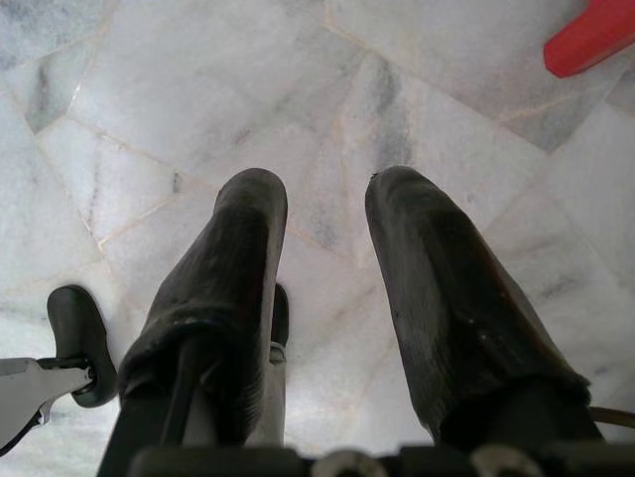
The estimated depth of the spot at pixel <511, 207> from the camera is 0.67 m.
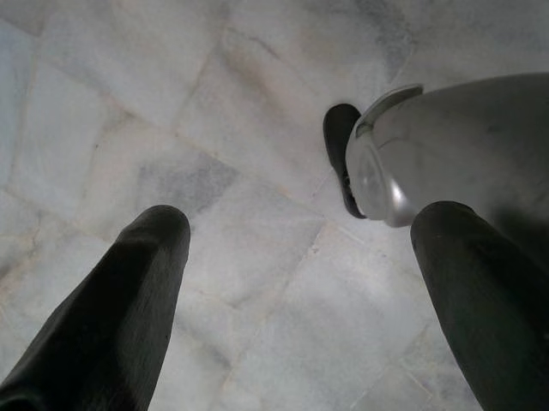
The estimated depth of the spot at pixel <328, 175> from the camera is 0.58 m.
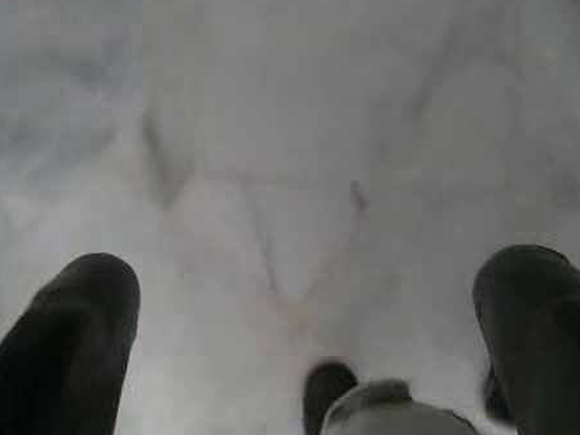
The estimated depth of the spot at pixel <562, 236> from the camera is 0.62 m.
